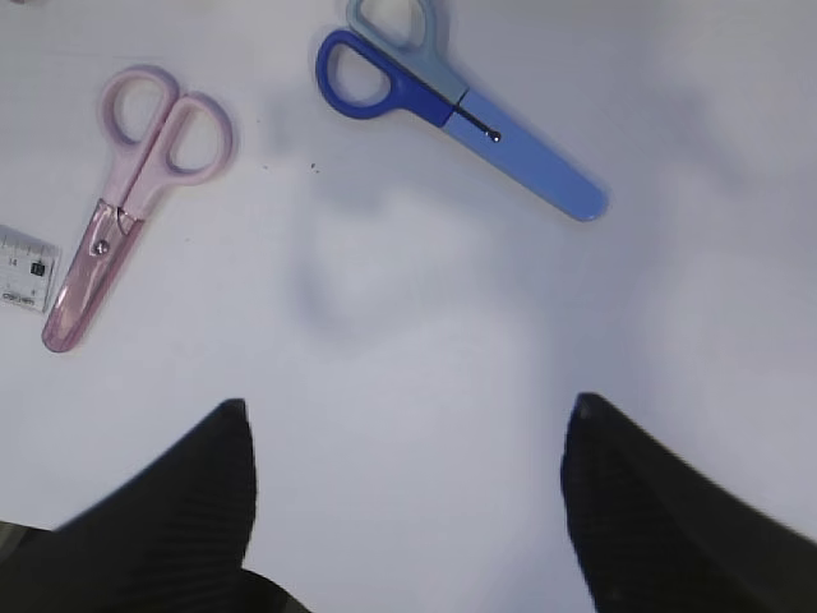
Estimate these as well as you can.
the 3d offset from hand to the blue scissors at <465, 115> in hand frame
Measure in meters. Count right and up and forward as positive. (+0.025, +0.033, +0.139)
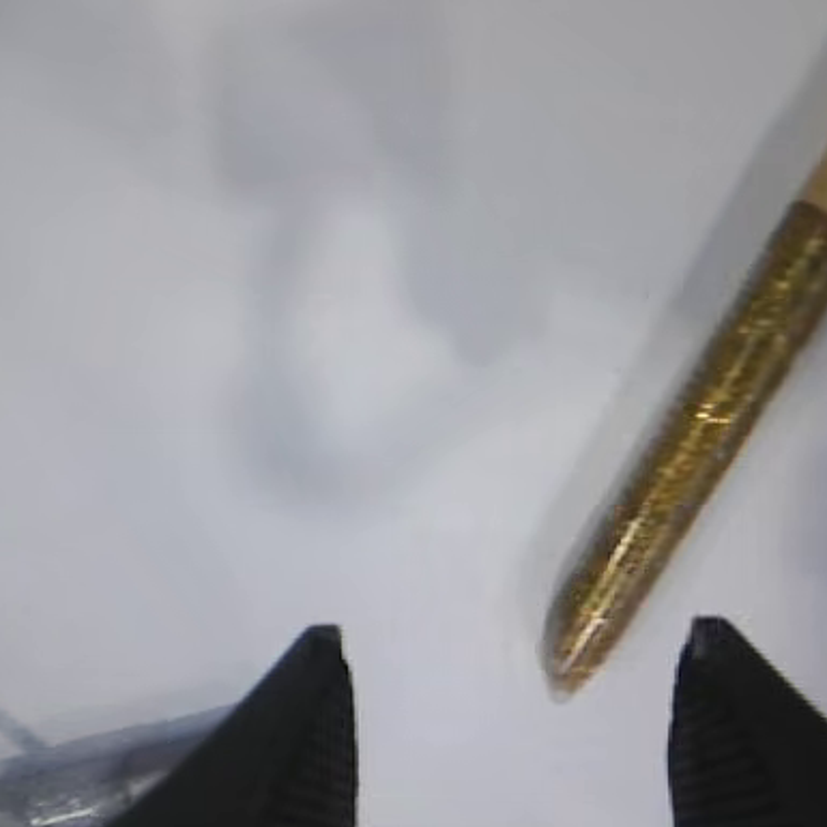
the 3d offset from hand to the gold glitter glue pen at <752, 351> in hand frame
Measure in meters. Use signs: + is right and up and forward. (+0.042, +0.013, +0.062)
